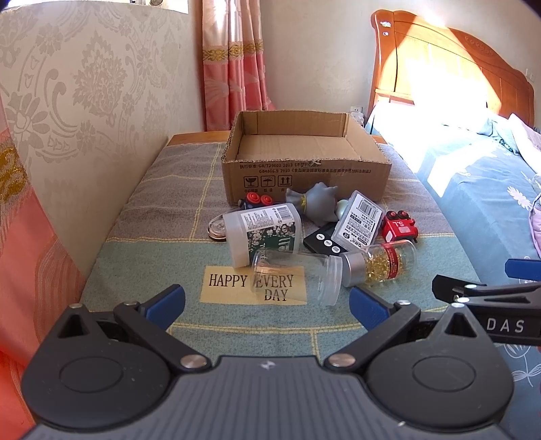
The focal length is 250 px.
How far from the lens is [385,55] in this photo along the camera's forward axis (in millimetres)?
1059

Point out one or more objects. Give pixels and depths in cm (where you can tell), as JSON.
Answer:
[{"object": "pink curtain", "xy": [233, 63], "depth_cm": 80.6}, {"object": "black remote", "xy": [321, 241], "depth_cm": 31.8}, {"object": "grey rubber toy", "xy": [314, 201], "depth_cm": 33.1}, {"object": "clear barcode case", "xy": [359, 216]}, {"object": "silver cap", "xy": [354, 268], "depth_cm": 25.0}, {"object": "clear empty jar", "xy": [297, 277]}]

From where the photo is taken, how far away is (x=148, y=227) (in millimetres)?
347

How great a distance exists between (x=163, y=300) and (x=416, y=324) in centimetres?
11.1

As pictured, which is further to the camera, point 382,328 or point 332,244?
point 332,244

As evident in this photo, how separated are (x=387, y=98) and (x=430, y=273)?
1.322 meters

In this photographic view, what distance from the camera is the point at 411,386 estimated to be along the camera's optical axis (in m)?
0.044

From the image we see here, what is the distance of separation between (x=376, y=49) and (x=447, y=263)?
1371mm

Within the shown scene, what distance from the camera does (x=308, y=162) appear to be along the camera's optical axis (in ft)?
1.091

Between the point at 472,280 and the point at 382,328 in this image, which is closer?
the point at 382,328

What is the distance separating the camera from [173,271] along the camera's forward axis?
29.5 cm

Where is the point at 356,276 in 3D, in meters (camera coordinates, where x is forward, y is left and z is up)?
(0.251, -0.093, -0.051)

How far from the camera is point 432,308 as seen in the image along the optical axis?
0.247 metres

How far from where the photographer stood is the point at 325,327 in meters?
0.242

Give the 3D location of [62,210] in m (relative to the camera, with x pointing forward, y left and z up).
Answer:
(0.231, 0.250, 0.021)

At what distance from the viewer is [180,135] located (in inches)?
23.18

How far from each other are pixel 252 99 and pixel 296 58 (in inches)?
19.24

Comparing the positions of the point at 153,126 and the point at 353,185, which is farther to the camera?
the point at 153,126
